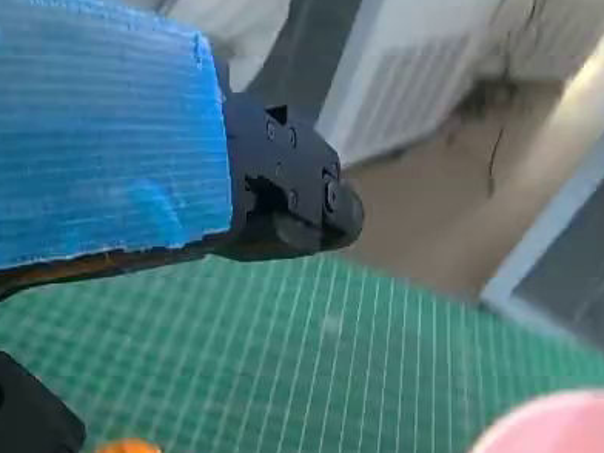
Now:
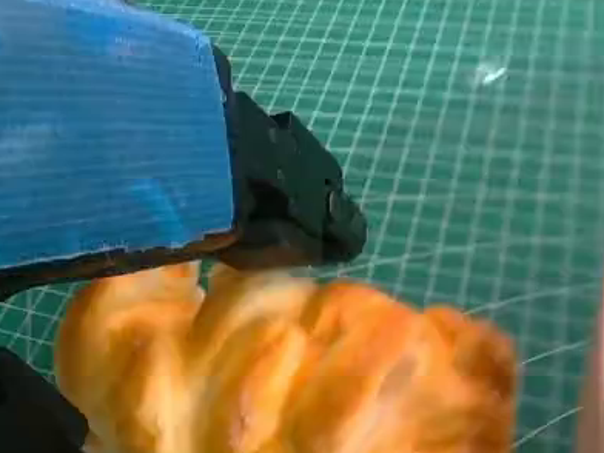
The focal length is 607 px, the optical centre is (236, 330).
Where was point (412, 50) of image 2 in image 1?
[282, 289]
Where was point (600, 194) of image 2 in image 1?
[396, 429]
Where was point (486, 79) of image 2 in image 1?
[329, 326]
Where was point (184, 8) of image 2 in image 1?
hidden
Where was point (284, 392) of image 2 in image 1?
out of view
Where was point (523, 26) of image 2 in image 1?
[353, 291]
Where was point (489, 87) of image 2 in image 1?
[331, 333]
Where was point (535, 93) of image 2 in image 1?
[360, 346]
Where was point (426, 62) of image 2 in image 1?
[291, 302]
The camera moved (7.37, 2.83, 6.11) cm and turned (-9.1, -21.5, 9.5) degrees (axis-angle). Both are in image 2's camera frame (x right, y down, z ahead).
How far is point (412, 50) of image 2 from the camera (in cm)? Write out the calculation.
Match in image 1: (282, 289)
Lens distortion: small
With the camera's turn undone = (282, 289) rotated by (9.1, 21.5, -9.5) degrees = (516, 151)
Parallax in x = 516 − 412 = 104 px
Pixels from centre = 516 − 236 = 280 px
Depth = (focal length × move right − pixels from centre × move ahead) ÷ parallax = (607 × 7.37 − 280 × 6.11) ÷ 104 = (4473.59 − 1710.8) ÷ 104 = 2762.79 ÷ 104 = 26.6 cm
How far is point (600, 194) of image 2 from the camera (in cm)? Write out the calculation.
Match in image 1: (396, 429)
Lens distortion: small
With the camera's turn undone = (396, 429) rotated by (9.1, 21.5, -9.5) degrees = (687, 287)
Parallax in y = 287 − 194 = 93 px
Pixels from centre = 287 − 330 = -43 px
Depth = (focal length × move down − pixels from centre × move ahead) ÷ parallax = (607 × 2.83 − (-43) × 6.11) ÷ 93 = (1717.81 − (-262.73)) ÷ 93 = 1980.54 ÷ 93 = 21.3 cm
